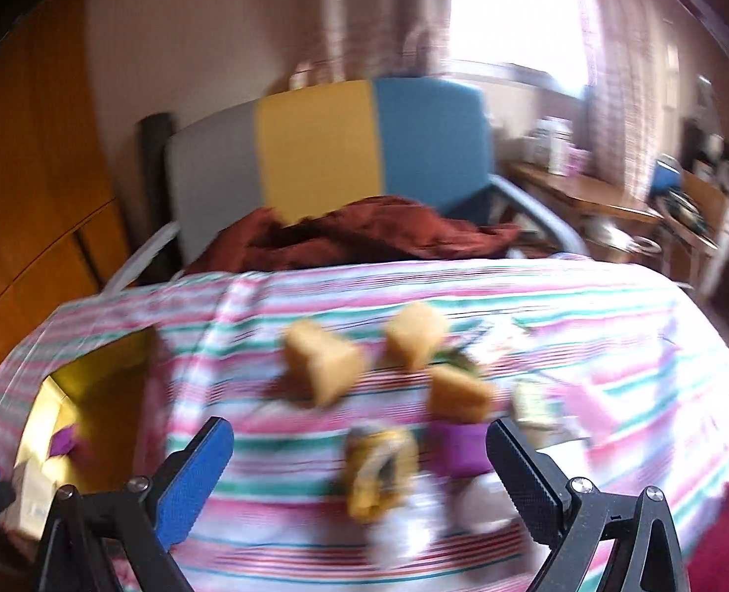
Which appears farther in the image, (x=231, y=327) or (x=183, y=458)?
(x=231, y=327)

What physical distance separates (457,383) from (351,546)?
0.15 m

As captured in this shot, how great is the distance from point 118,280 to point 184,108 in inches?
32.49

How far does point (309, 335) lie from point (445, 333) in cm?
14.8

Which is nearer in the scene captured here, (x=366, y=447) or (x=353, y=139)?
(x=366, y=447)

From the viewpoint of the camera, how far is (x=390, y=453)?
0.579 ft

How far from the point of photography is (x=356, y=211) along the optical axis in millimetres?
613

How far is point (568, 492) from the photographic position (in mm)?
56

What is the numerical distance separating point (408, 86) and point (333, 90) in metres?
0.24

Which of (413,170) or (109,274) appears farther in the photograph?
(109,274)

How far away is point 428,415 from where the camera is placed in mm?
263

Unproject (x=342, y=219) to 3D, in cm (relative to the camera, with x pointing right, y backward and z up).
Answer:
(-4.4, -60.4, 15.6)

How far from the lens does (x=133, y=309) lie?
1.538 ft

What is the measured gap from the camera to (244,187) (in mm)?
923

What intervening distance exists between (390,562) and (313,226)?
22.58 inches

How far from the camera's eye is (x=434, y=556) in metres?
0.15

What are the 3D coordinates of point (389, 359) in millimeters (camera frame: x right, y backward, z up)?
(28, -326, -69)

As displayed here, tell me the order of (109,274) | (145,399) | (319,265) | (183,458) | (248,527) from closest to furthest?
1. (183,458)
2. (248,527)
3. (145,399)
4. (319,265)
5. (109,274)

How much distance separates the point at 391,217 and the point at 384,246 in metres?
0.08

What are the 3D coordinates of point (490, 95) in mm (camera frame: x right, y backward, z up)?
(528, -1006, 869)

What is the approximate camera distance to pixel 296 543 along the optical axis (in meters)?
0.17

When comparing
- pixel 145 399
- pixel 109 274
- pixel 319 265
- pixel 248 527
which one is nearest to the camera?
pixel 248 527

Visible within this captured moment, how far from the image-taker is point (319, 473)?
22.1 centimetres
